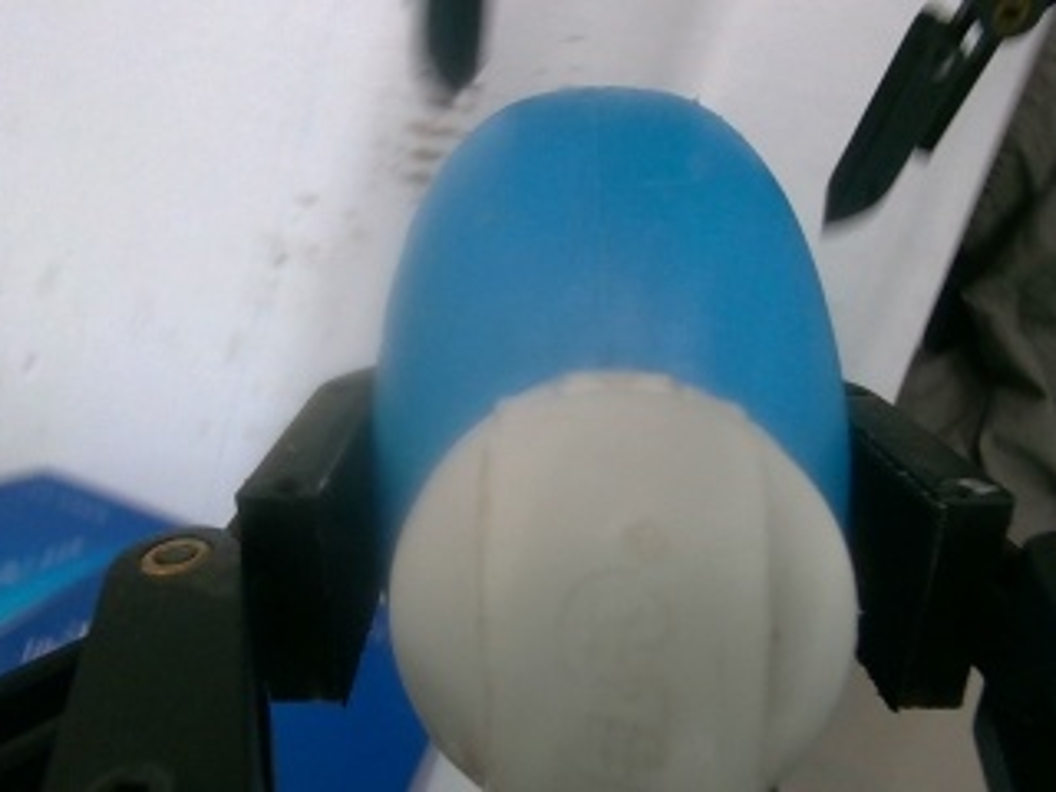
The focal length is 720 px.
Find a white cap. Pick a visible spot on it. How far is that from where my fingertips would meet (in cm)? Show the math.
Where the fingertips would meet: pixel (583, 437), depth ~ 11.2 cm
White cap: pixel (628, 615), depth ~ 5.7 cm
Ahead = object depth - fingertip depth = 5.7 - 11.2 = -5.5 cm
Right of the fingertips ~ -0.2 cm
Down from the fingertips ~ 1.1 cm
Straight-line distance = sqrt(ahead**2 + right**2 + down**2) = sqrt((-5.5)**2 + (-0.2)**2 + 1.1**2) = 5.6 cm
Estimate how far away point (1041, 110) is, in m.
0.384
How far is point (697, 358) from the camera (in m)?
0.071
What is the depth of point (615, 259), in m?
0.075
